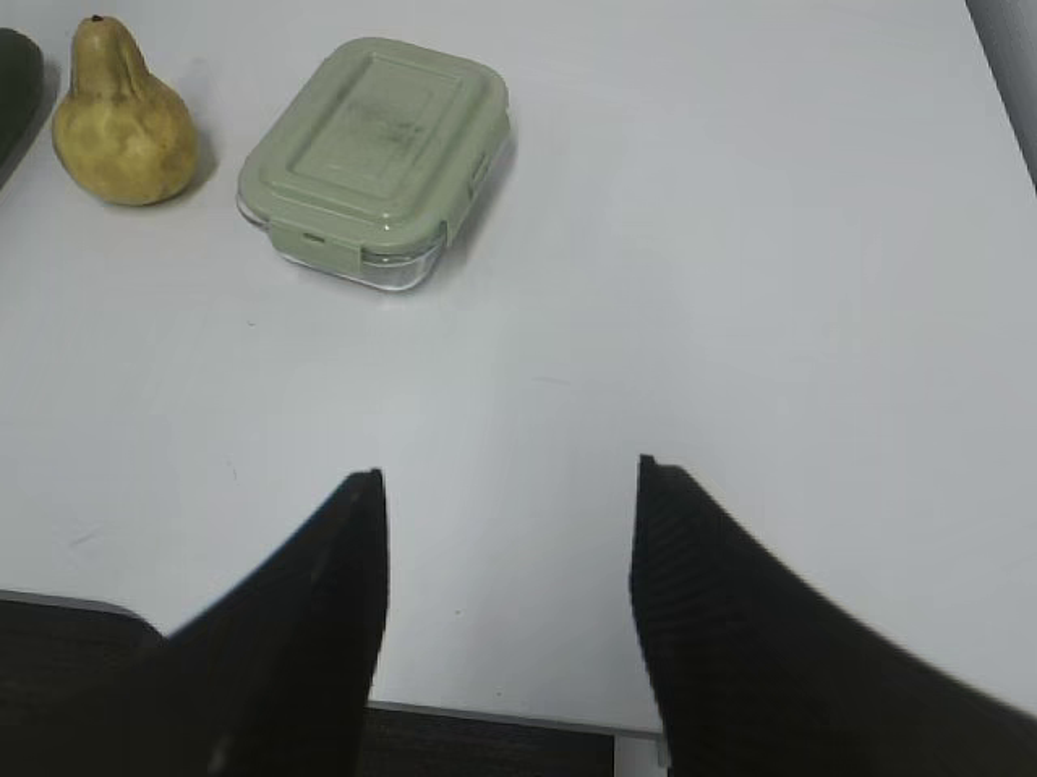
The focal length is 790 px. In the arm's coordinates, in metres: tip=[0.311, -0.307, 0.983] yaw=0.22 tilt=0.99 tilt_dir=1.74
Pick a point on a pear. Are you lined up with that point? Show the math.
Pear: pixel (123, 130)
Where the gripper would land if lowered straight down: (466, 728)
Offset right in the picture ≈ -0.172 m
Offset up in the picture ≈ 0.265 m
Picture right, in the arm's axes = (cos(yaw), sin(yaw)) = (cos(0.22), sin(0.22)) = (0.976, 0.218)
Picture up, in the arm's axes = (-sin(yaw), cos(yaw)) = (-0.218, 0.976)
Move = offset right * picture right + offset up * picture up = -0.172 * (0.976, 0.218) + 0.265 * (-0.218, 0.976) = (-0.226, 0.221) m
Goal = tip + move = (0.311, -0.307) + (-0.226, 0.221) = (0.085, -0.086) m
Distance to move = sqrt((-0.226)^2 + 0.221^2) = 0.316 m
Lined up (within 0.02 m)? 0.316 >= 0.02, so no
